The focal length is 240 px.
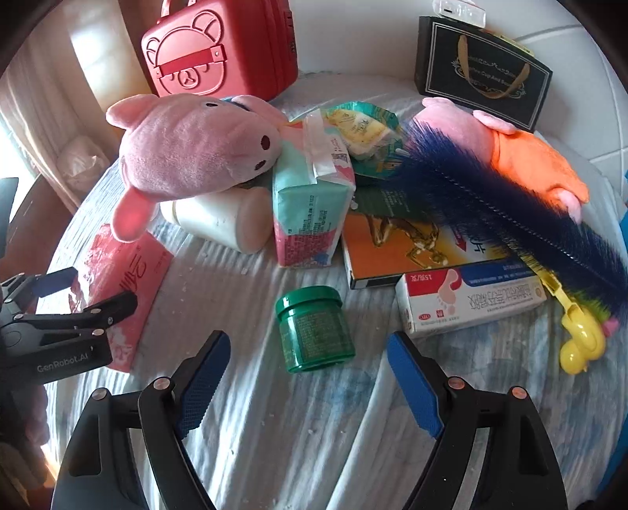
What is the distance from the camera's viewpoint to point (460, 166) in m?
0.135

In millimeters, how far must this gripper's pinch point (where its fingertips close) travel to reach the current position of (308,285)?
49

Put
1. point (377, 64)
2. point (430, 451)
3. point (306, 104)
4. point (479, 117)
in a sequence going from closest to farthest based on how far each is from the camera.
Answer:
point (430, 451) → point (479, 117) → point (306, 104) → point (377, 64)

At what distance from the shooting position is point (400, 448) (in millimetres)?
111

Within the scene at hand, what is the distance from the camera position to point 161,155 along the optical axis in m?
0.095

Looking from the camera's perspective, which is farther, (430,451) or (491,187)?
(491,187)

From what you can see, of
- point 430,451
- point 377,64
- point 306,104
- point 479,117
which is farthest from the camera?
point 377,64

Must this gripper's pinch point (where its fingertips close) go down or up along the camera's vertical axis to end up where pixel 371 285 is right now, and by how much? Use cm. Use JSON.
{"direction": "up", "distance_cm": 2.5}

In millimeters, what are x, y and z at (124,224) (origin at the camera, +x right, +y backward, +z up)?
(-118, -120, 28)

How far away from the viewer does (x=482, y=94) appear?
0.276 meters

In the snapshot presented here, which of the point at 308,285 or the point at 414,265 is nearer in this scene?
the point at 414,265

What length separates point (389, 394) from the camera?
0.426 feet

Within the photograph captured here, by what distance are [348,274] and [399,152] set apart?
0.306ft

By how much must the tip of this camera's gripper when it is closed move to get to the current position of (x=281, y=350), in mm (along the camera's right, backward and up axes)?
(-19, -22, -17)

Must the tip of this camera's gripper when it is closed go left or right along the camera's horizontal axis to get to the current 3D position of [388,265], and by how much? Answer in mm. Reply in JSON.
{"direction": "right", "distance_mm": 50}

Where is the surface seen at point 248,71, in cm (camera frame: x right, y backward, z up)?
(-8.5, -24.8, 27.5)

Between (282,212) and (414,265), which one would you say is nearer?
(282,212)

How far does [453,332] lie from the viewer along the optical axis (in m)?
0.143

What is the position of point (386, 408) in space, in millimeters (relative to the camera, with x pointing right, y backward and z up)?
(48, -125, -87)

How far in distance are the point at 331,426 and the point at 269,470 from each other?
5.1 cm

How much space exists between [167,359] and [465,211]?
9.65 inches

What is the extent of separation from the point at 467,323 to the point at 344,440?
4.17 inches

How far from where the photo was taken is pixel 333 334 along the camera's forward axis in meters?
0.123

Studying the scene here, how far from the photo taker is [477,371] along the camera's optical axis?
12.6cm

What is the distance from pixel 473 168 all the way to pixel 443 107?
6.4 centimetres

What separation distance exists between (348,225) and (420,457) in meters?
0.167

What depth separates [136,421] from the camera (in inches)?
2.14
